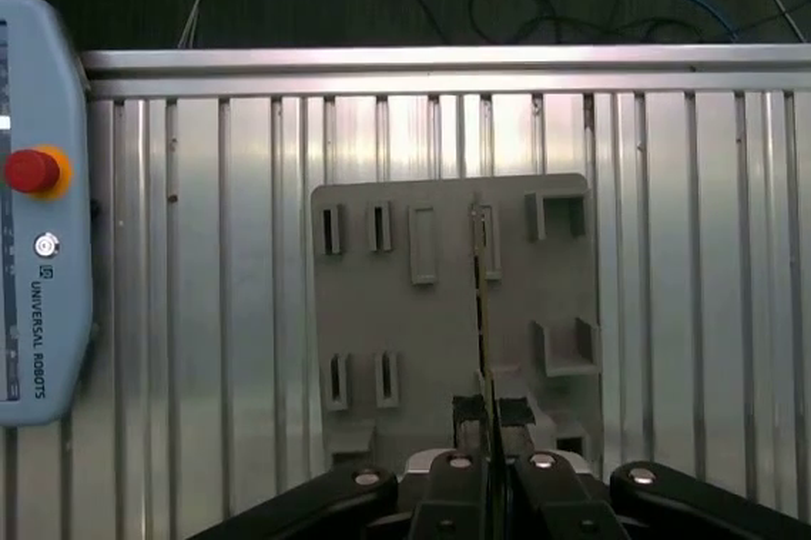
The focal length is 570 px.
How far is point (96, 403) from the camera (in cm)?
41.7
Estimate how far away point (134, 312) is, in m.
0.419
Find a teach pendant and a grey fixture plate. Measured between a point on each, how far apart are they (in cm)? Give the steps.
Teach pendant: at (42, 270), depth ≈ 38.0 cm
Grey fixture plate: at (443, 342), depth ≈ 41.8 cm
Difference across the image ≈ 27.9 cm
Depth difference = 41.8 − 38.0 = 3.8 cm
Distance = √(difference across the image² + depth difference²) = √(27.9² + 3.8²) = 28.2 cm
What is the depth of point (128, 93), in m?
0.424
